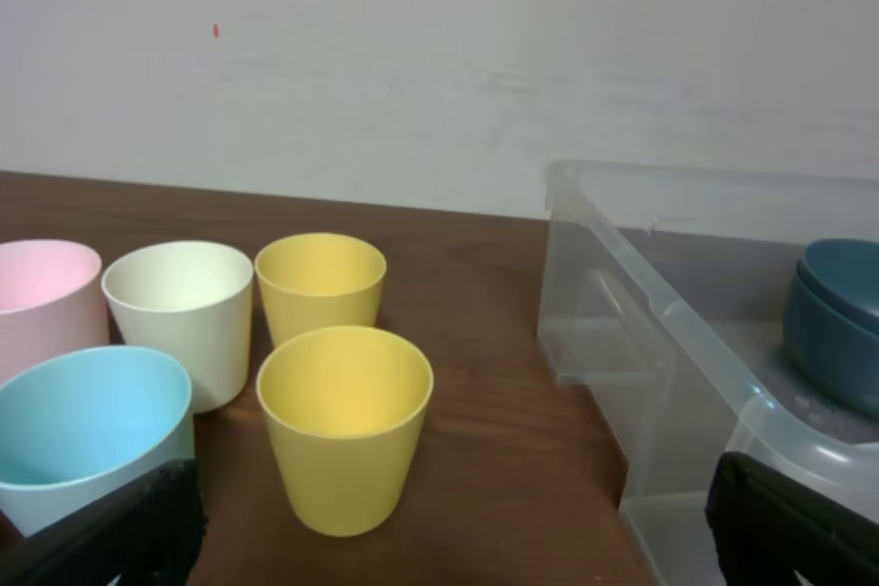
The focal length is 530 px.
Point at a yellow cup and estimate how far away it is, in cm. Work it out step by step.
Position in the image: (346, 378)
Edge pixels: (329, 328), (384, 520)
Apparent span = √((384 − 329)² + (520 − 328)²) = 200 px
True span ≈ 9.9 cm
Depth = focal length × true span ÷ apparent span = 530 × 9.9 ÷ 200 = 26.2 cm
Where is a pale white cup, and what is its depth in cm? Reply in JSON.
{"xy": [177, 285], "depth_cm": 32.5}
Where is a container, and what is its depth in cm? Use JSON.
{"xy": [676, 243], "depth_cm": 40.8}
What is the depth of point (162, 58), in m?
0.519
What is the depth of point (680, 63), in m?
0.528
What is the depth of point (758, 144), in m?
0.571
